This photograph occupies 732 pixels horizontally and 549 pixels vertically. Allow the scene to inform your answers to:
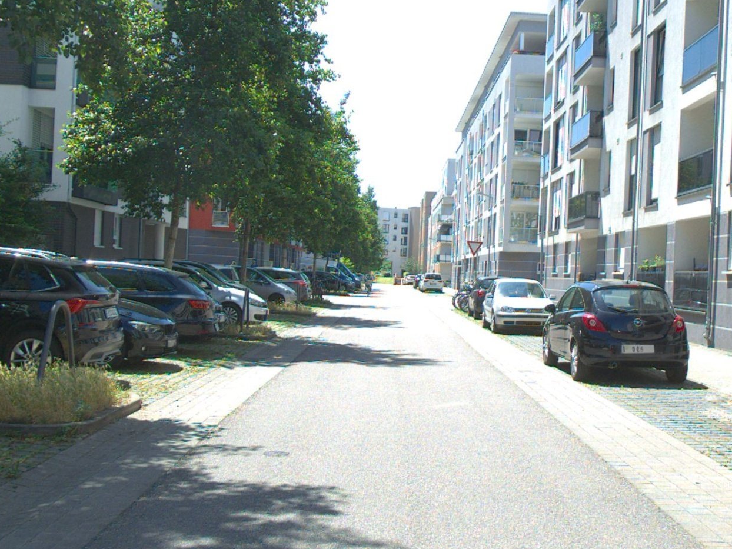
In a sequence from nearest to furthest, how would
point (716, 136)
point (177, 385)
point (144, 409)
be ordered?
point (144, 409) → point (177, 385) → point (716, 136)

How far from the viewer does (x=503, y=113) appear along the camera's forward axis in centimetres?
6660

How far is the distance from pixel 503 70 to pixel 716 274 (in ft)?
157

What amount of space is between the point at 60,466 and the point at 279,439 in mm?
1891

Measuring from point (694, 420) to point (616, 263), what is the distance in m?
22.4

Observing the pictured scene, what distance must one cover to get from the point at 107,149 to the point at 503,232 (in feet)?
152

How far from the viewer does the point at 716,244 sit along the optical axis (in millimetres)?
21890

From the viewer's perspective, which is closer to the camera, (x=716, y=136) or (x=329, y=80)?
(x=716, y=136)

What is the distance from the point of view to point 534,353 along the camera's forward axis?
1885 cm

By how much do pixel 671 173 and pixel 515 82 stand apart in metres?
42.0

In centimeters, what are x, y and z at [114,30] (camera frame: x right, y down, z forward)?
(-287, -266, 1103)

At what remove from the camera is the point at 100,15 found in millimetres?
10840

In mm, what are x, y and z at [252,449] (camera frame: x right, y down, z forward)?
(-952, 1403, 8080)

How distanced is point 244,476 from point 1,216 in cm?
2095

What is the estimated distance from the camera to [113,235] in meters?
36.6

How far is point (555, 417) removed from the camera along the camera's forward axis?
10139 millimetres

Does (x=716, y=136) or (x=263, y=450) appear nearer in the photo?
(x=263, y=450)

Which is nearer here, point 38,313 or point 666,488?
point 666,488

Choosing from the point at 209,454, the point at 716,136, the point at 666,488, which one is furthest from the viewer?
the point at 716,136

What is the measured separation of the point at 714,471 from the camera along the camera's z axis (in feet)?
24.4

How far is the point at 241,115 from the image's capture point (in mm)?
20310

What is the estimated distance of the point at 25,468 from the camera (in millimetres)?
7075

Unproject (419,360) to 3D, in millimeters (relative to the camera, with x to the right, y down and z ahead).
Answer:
(962, 1456, 16907)
